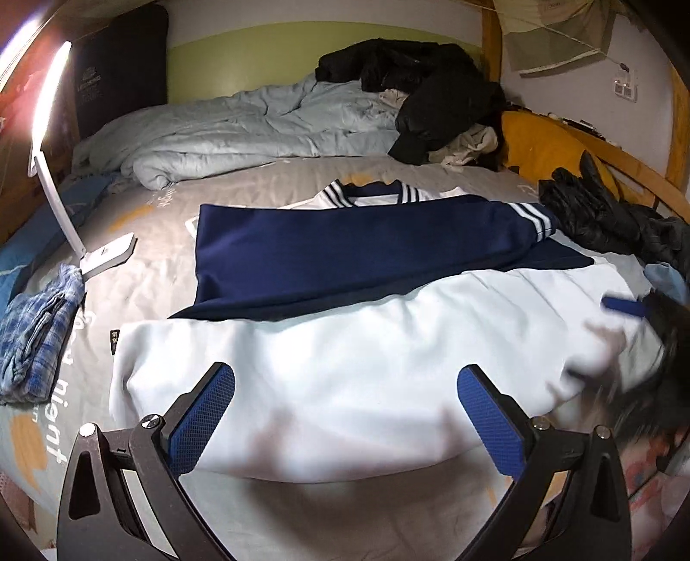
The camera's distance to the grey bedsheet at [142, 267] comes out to 32 cm.
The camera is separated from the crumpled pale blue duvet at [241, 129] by 72 cm.
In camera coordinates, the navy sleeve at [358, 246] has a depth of 33 cm.
